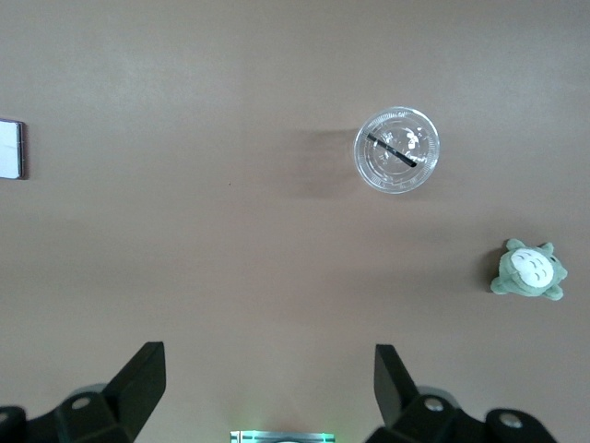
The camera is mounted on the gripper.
**How much distance separates the camera from the surface at x=169, y=122? A rough figure will do.**
roughly 536 mm

**The grey-green plush at x=527, y=271 and the surface at x=293, y=386: which one is nearer to the camera?**
the grey-green plush at x=527, y=271

**Quick check: how far is the grey-green plush at x=527, y=271 from the surface at x=360, y=402? A rough figure will do.**
roughly 365 mm

